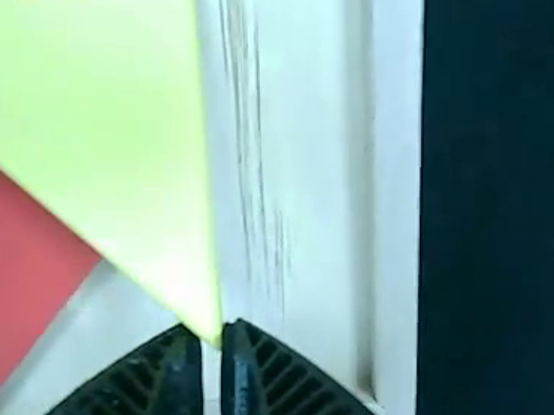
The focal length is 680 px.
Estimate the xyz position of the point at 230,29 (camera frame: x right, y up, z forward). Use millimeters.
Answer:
(-10, 37, 144)

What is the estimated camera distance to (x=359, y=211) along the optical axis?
163 mm

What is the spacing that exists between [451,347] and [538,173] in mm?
50

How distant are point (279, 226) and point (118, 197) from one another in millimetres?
41

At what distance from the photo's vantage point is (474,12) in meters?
0.150

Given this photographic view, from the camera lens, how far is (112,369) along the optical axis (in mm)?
112

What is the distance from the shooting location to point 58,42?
5.19 inches

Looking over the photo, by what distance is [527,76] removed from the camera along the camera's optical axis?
0.516 feet

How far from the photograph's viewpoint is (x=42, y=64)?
132 mm

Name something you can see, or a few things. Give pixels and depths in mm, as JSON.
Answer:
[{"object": "yellow triangle", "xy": [63, 97], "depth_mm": 133}, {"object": "tray", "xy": [396, 175], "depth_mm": 160}]

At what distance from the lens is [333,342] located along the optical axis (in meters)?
0.173

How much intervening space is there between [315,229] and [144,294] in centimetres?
4.4

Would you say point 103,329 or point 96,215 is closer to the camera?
point 96,215

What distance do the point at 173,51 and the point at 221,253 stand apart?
0.049 metres

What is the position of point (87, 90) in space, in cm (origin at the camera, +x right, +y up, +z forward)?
(-3.7, 2.3, 13.4)

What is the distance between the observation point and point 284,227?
160 millimetres

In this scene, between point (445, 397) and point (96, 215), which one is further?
point (445, 397)

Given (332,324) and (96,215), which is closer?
(96,215)
